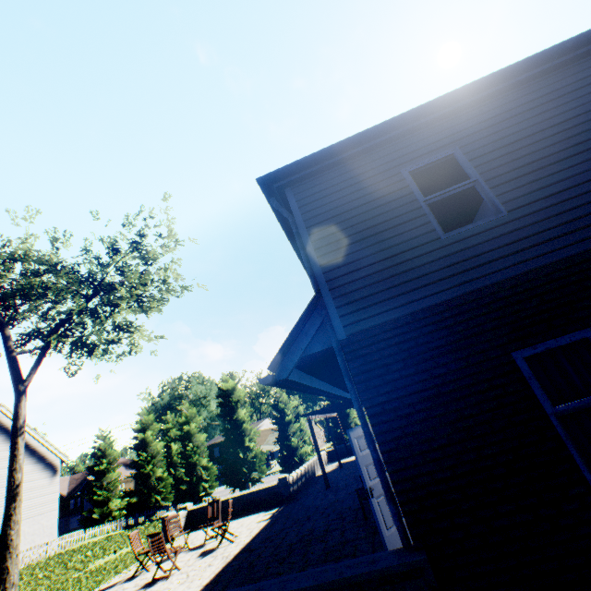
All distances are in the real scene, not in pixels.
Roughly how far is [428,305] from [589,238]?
238 cm

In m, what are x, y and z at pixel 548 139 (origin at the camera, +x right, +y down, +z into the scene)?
(4.15, -2.55, 4.85)

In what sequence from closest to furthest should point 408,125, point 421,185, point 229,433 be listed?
point 408,125, point 421,185, point 229,433

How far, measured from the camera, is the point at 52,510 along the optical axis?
22.6 meters

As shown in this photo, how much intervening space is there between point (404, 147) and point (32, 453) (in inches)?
1256

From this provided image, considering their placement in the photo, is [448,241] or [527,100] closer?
[448,241]

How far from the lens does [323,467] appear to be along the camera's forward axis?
13133 mm

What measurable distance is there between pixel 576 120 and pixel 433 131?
215cm

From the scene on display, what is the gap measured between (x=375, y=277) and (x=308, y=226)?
62.6 inches

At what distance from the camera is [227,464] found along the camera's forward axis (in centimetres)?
2894

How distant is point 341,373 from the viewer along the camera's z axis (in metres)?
7.88

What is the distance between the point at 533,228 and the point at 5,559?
20.7 metres

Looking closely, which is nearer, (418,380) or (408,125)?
(418,380)

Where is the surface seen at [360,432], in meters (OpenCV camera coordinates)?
(1.38, 2.90, 6.24)

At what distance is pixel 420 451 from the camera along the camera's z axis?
383 centimetres

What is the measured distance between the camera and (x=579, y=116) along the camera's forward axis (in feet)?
15.9

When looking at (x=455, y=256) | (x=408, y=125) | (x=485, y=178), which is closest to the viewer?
(x=455, y=256)

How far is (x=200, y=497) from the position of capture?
29672 mm

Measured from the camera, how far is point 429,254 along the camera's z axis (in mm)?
4703

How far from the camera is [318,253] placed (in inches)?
206

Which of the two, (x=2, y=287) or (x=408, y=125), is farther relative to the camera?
(x=2, y=287)

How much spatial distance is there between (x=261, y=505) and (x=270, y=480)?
85.9 ft

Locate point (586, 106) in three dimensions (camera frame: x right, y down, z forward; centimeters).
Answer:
(481, -312, 488)
